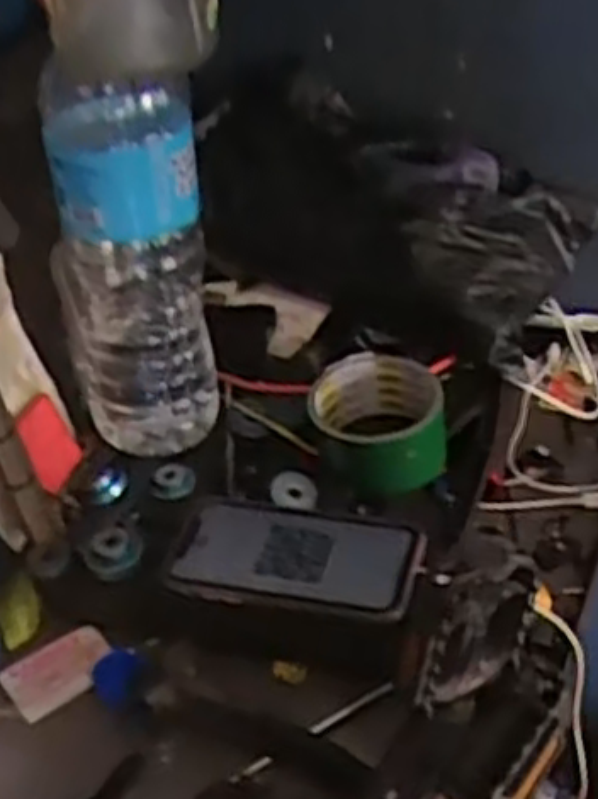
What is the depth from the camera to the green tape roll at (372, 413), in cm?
75.5
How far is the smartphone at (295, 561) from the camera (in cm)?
70.6
